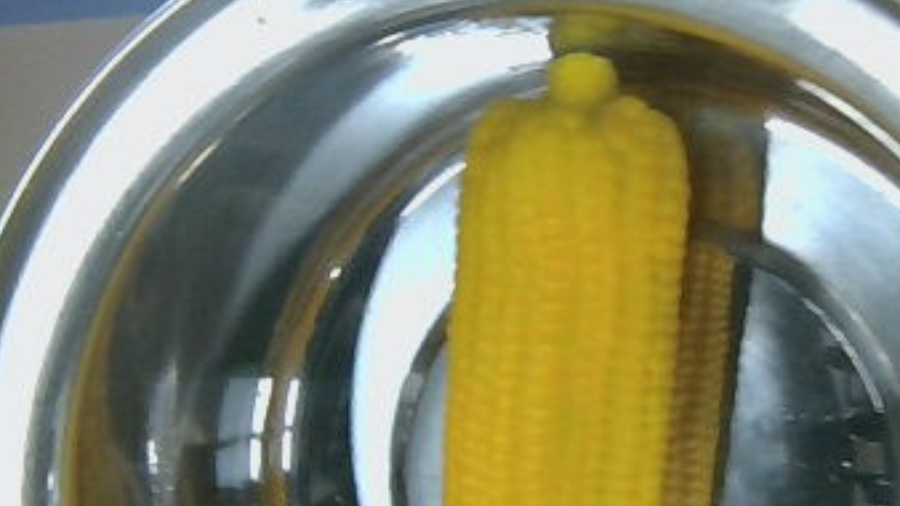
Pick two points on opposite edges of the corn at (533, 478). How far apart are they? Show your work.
Real span ≈ 4.8 cm
Edge pixels: (445, 471), (665, 489)
Span in the image = √((665 − 445)² + (489 − 471)²) = 221 px
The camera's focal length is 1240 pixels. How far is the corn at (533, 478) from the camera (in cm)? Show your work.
Depth = focal length × real span / span in the image = 1240 × 4.8 / 221 = 26.9 cm
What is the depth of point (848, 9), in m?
0.19
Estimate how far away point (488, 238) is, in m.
0.26
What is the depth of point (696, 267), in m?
0.28
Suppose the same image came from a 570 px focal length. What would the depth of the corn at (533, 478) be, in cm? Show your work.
Depth = focal length × real span / span in the image = 570 × 4.8 / 221 = 12.4 cm
